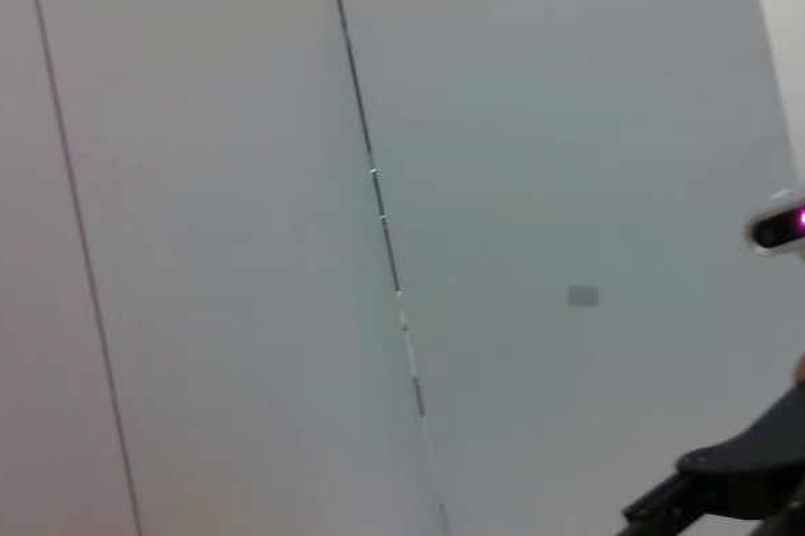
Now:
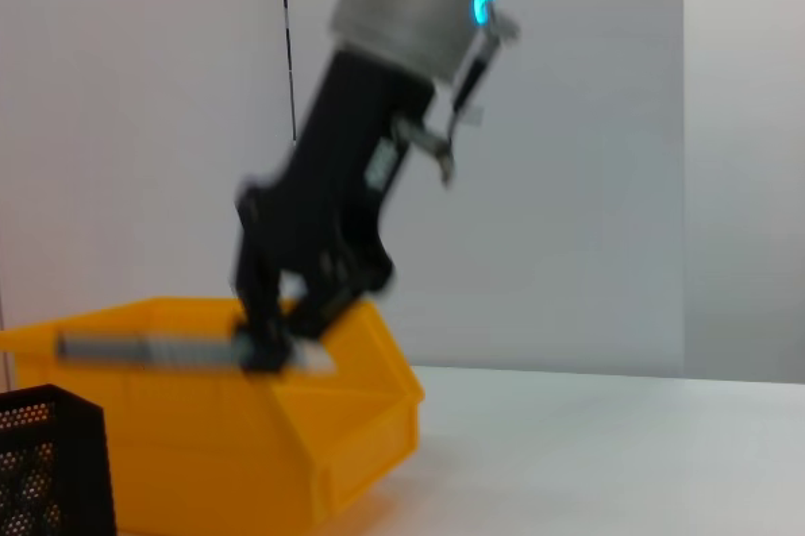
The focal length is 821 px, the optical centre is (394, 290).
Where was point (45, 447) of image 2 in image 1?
out of view
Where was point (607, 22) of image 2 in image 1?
[712, 188]
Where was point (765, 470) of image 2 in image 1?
out of view
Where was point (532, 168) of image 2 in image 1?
[661, 343]
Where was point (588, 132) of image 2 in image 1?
[715, 300]
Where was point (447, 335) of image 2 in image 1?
[601, 529]
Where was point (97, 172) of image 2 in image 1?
[233, 439]
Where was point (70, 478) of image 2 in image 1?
out of view
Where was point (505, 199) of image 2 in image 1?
[638, 378]
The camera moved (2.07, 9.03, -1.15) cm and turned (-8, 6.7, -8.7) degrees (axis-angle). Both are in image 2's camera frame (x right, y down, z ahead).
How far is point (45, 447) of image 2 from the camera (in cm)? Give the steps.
In image 1: out of view, so can't triangulate
Depth by eye: about 32.9 cm
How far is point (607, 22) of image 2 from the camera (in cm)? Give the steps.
In image 1: (712, 188)
Lens distortion: small
With the camera's turn undone = (712, 188) rotated by (8, -6.7, 8.7) degrees = (632, 117)
Disparity in y = 117 - 22 = 95 px
Pixels from centre = 117 - 290 = -173 px
Depth = (focal length * move down - pixels from centre * move ahead) / disparity = (821 * 9.03 - (-173) * (-1.15)) / 95 = (7413.63 - 198.95) / 95 = 7214.68 / 95 = 75.9 cm
